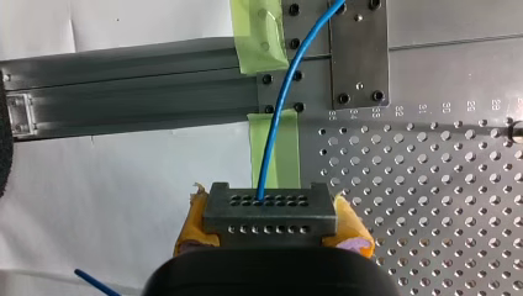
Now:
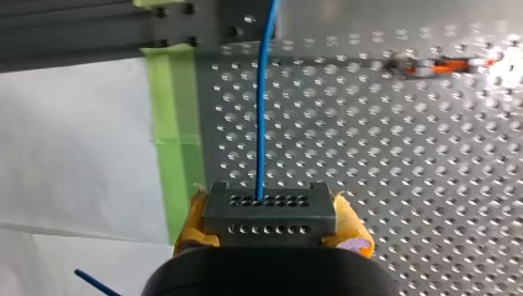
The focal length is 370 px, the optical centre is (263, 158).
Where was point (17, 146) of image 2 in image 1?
[110, 205]
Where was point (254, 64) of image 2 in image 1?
[363, 130]
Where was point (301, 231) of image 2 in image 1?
moved
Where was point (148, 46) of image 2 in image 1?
[251, 111]
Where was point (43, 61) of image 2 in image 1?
[144, 123]
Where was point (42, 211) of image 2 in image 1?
[129, 271]
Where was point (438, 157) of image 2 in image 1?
out of view
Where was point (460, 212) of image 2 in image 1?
out of view
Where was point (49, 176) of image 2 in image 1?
[140, 236]
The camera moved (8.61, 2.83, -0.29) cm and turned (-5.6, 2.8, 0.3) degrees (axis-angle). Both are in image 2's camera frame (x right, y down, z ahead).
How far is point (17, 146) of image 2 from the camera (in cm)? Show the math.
Match in image 1: (110, 205)
Lens distortion: small
Without the rotation = (110, 205) rotated by (5.6, -2.8, -0.3) degrees = (90, 170)
Disparity in x = 90 - 17 = 73 px
Pixels from centre = 90 - 263 = -173 px
Depth = (focal length × move right - pixels from centre × move ahead) / disparity = (370 × 8.61 - (-173) × (-0.29)) / 73 = (3185.7 - 50.17) / 73 = 3135.53 / 73 = 43.0 cm
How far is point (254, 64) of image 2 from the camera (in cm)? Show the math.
Match in image 1: (363, 130)
Lens distortion: small
Without the rotation = (363, 130) rotated by (5.6, -2.8, -0.3) degrees = (345, 93)
Disparity in x = 345 - 254 = 91 px
Pixels from centre = 345 - 263 = 82 px
Depth = (focal length × move right - pixels from centre × move ahead) / disparity = (370 × 8.61 - 82 × (-0.29)) / 91 = (3185.7 - (-23.78)) / 91 = 3209.48 / 91 = 35.3 cm
